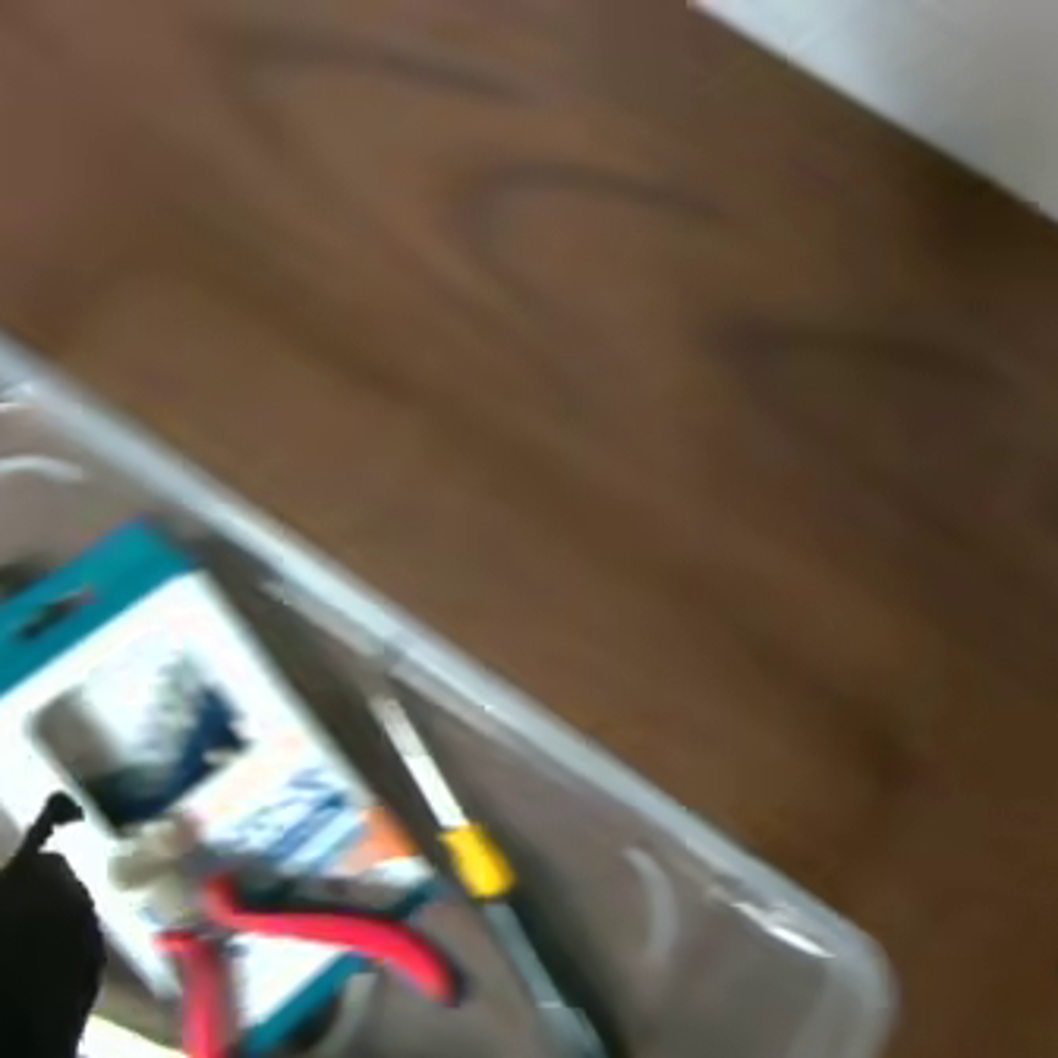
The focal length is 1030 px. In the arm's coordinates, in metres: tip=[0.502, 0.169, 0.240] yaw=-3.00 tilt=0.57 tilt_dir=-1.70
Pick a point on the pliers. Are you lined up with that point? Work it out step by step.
Pliers: pixel (373, 933)
Spot straight below the gripper: (451, 751)
Error right in the picture ≈ -0.023 m
Error up in the picture ≈ -0.049 m
Picture right, in the arm's axes = (cos(yaw), sin(yaw)) = (cos(-3.00), sin(-3.00)) = (-0.990, -0.141)
Picture up, in the arm's axes = (-sin(yaw), cos(yaw)) = (0.141, -0.990)
Move = error right × picture right + error up × picture up = -0.023 × (-0.990, -0.141) + (-0.049) × (0.141, -0.990) = (0.016, 0.052) m
Goal = tip + move = (0.502, 0.169) + (0.016, 0.052) = (0.518, 0.221) m
Distance to move = √(0.016² + 0.052²) = 0.054 m
Lined up (within 0.02 m)? 0.054 ≥ 0.02, so no
